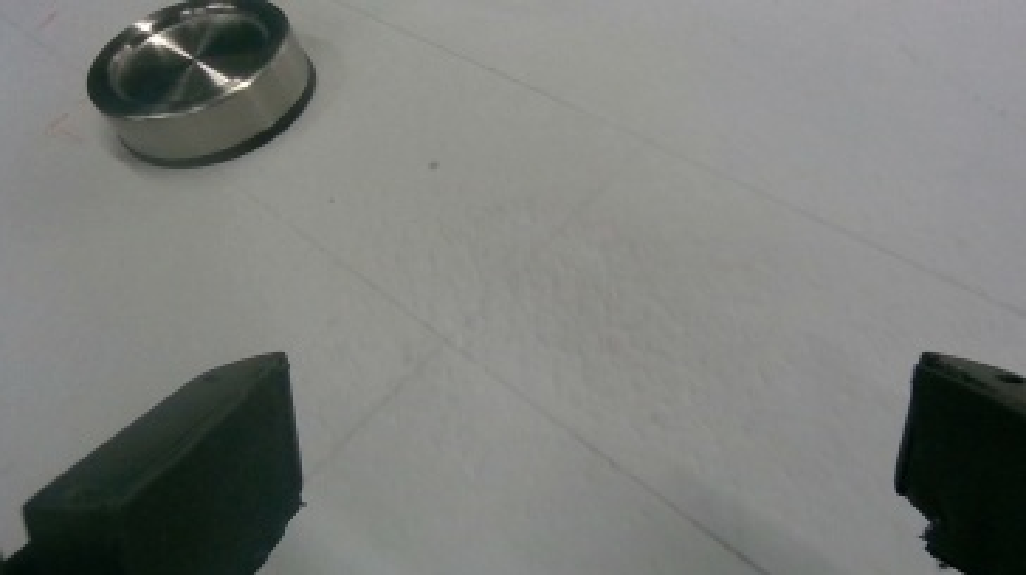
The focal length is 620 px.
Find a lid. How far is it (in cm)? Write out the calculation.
Location: (201, 80)
Edge pixels: (107, 117), (295, 40)
Size in pixels = sqrt((295 - 107)^2 + (117 - 40)^2) = 203 px
True size: about 6.6 cm
Depth = focal length * true size / size in pixels = 620 * 6.6 / 203 = 20.2 cm
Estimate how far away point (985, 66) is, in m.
0.20
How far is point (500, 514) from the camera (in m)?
0.14
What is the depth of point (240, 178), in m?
0.20
